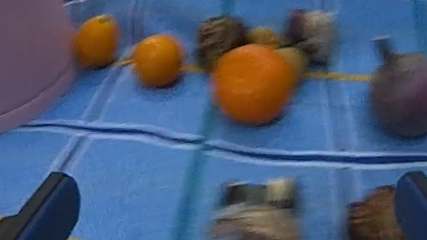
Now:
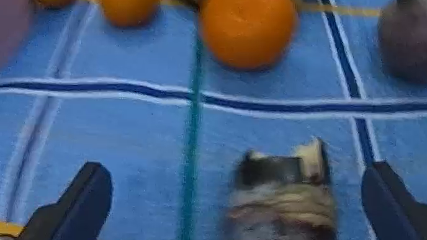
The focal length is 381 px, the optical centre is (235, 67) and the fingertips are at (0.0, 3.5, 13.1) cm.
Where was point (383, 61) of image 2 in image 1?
[372, 120]
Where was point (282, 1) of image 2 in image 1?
[277, 64]
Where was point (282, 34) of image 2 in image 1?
[278, 93]
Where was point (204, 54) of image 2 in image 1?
[214, 110]
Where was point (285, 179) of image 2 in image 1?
[252, 201]
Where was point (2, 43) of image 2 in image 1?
[47, 90]
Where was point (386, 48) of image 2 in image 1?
[374, 107]
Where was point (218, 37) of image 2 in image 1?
[225, 95]
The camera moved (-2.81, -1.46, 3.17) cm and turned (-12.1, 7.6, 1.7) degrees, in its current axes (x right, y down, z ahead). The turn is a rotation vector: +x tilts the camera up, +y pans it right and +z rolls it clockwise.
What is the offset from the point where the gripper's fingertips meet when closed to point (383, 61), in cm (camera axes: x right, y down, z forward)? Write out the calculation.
Match in image 1: (372, 120)
Lens distortion: small
Corrected for the turn = (372, 120) rotated by (12.1, -7.6, -1.7) degrees = (317, 35)
Disparity in x = 317 - 383 = -66 px
Pixels from centre = 317 - 235 = 82 px
Depth = (focal length × move right - pixels from centre × move ahead) / disparity = (381 × (-2.81) - 82 × 3.17) / (-66) = (-1070.61 - 259.94) / (-66) = -1330.55 / (-66) = 20.2 cm
Right of the camera ≈ 8.3 cm
Down from the camera ≈ -0.3 cm
From the fingertips = (right, down, depth) - fingertips = (8.3, -0.3, 20.2) - (0.0, 3.5, 13.1) = (8.3, -3.8, 7.1) cm
If I closed now, would that point be between the fingertips? no
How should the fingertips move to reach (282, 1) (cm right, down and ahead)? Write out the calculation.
Match in image 1: (277, 64)
Lens distortion: small
Corrected for the turn = (277, 64) rotated by (12.1, -7.6, -1.7) degrees = (225, -18)
Disparity in x = 225 - 282 = -57 px
Pixels from centre = 225 - 235 = -10 px
Depth = (focal length × move right - pixels from centre × move ahead) / disparity = (381 × (-2.81) - (-10) × 3.17) / (-57) = (-1070.61 - (-31.7)) / (-57) = -1038.91 / (-57) = 18.2 cm
Right of the camera = (x - centre x) × depth / focal length = (282 - 235) × 18.2 / 381 = 2.2 cm
Down from the camera = (y - centre y) × depth / focal length = (1 - 67) × 18.2 / 381 = -3.2 cm
From the fingertips = (right, down, depth) - fingertips = (2.2, -3.2, 18.2) - (0.0, 3.5, 13.1) = (2.2, -6.7, 5.1) cm
If I closed now, would that point be between the fingertips? no
